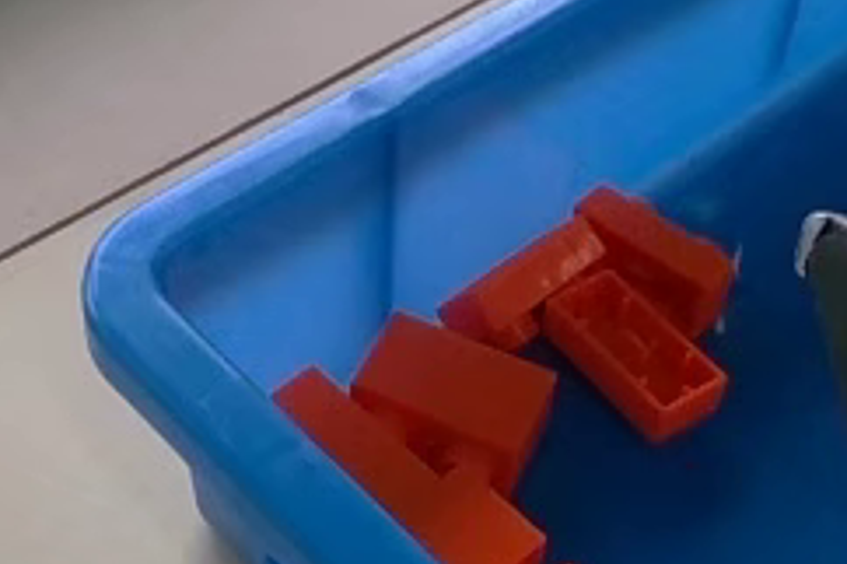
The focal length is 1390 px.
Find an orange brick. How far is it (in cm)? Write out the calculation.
Position in the image: (453, 390)
Opposite edges: (369, 357), (537, 437)
Size in pixels = √((537 − 369)² + (437 − 357)²) = 186 px
Real size ≈ 2.9 cm
Distance = focal length × real size / size in pixels = 1390 × 2.9 / 186 = 21.7 cm
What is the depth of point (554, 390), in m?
0.224
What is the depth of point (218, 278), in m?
0.199
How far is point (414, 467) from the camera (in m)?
0.210
